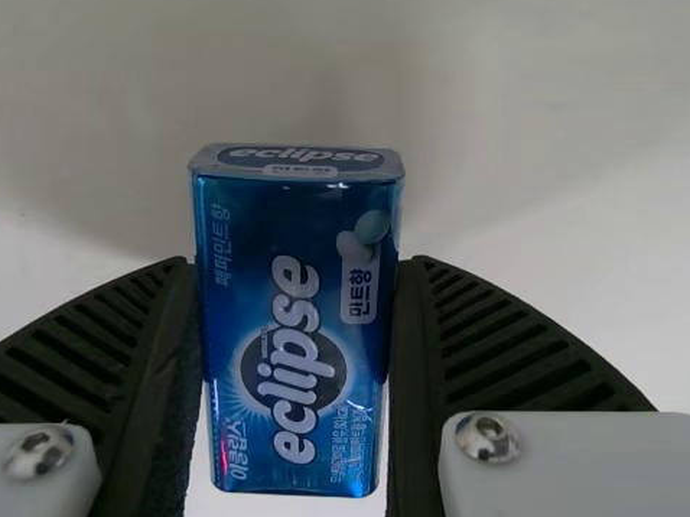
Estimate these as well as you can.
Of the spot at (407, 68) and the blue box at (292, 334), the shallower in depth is the blue box at (292, 334).
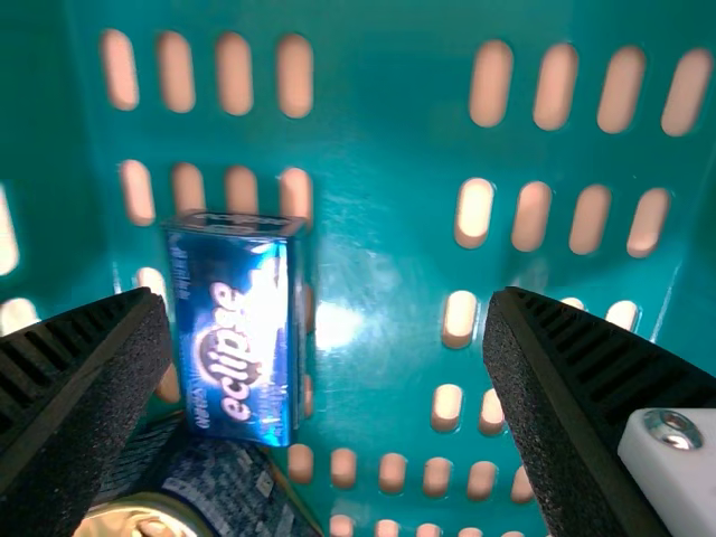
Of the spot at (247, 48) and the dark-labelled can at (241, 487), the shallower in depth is the spot at (247, 48).
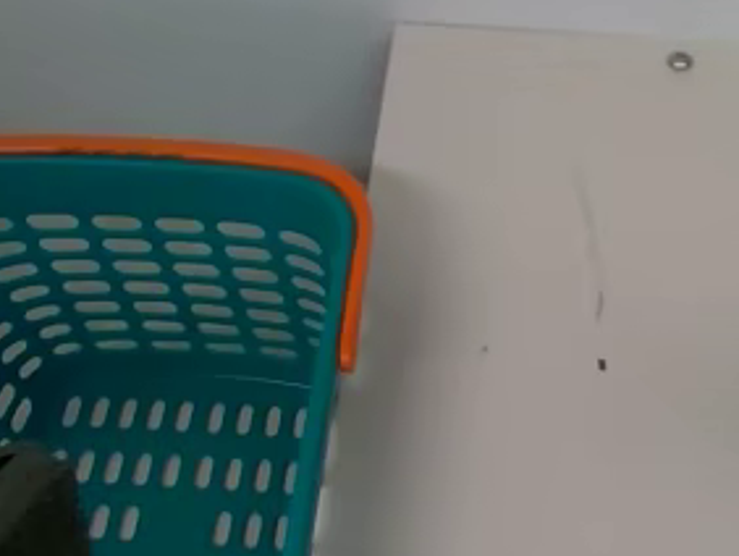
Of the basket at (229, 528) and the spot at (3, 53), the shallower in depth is the basket at (229, 528).
